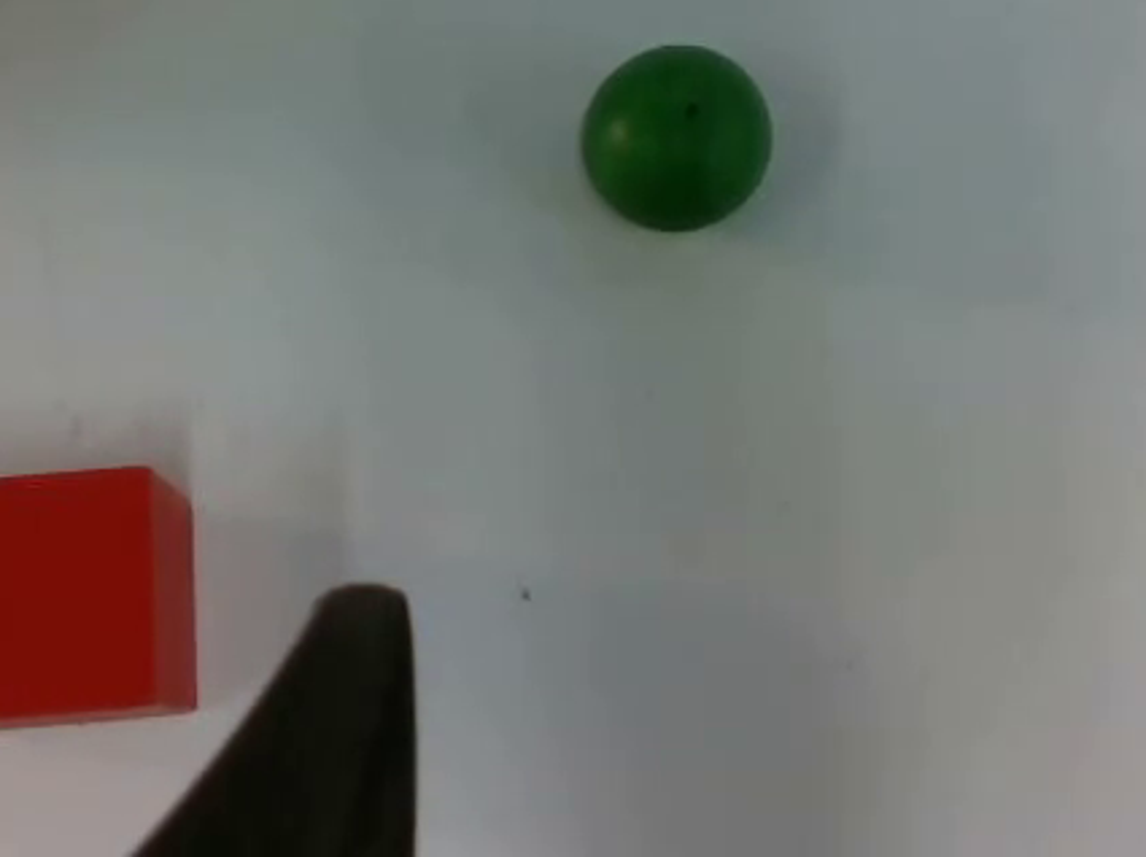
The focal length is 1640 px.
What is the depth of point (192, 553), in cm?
37.9
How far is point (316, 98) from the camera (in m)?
0.416
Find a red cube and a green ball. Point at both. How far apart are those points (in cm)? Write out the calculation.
Red cube: pixel (47, 580), depth ≈ 32.9 cm
Green ball: pixel (678, 128), depth ≈ 37.4 cm
Gap across the image ≈ 16.1 cm
Depth gap = 37.4 − 32.9 = 4.5 cm
Straight-line distance = √(gap across the image² + depth gap²) = √(16.1² + 4.5²) = 16.7 cm
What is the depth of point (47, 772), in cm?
36.7
